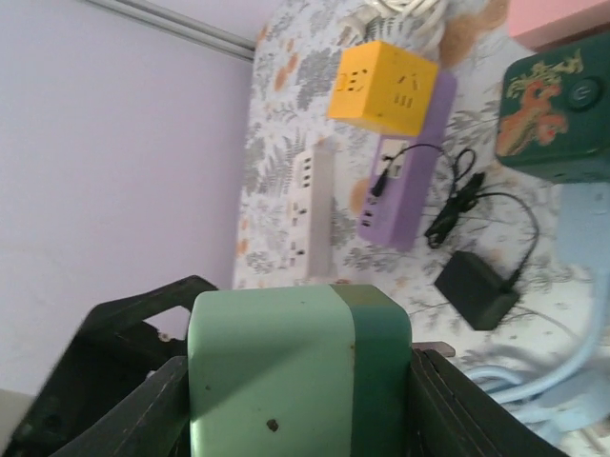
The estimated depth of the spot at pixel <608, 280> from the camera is 8.9 inches.
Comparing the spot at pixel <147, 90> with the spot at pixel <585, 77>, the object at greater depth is the spot at pixel <147, 90>.
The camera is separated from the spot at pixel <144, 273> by 27.7 inches.
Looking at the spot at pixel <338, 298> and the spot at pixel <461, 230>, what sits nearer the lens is the spot at pixel <338, 298>.
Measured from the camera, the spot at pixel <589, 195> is 9.0 inches away.
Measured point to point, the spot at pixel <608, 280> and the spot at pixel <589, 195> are 1.9 inches apart.
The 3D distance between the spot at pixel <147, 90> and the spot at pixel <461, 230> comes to 24.7 inches.
